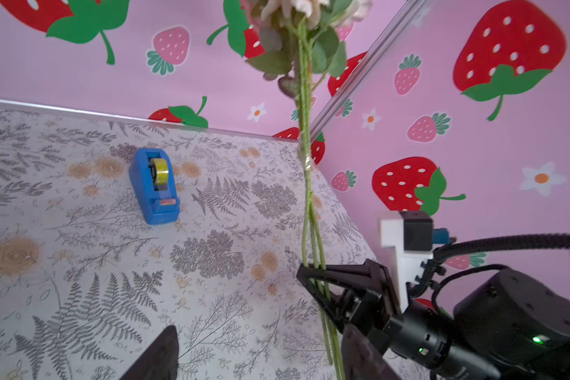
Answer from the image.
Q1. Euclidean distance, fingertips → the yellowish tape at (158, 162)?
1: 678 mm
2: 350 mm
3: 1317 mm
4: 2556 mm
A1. 2

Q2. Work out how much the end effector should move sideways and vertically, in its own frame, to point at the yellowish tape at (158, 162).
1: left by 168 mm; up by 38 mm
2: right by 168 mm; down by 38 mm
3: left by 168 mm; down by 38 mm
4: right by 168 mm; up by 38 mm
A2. 3

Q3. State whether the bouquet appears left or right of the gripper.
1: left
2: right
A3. 2

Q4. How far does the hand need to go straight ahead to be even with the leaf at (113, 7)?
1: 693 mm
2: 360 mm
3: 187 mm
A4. 2

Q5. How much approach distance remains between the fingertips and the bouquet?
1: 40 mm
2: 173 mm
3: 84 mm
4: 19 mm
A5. 2

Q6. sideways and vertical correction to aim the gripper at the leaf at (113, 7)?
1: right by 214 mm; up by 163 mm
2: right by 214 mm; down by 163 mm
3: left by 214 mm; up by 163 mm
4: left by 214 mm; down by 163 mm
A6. 3

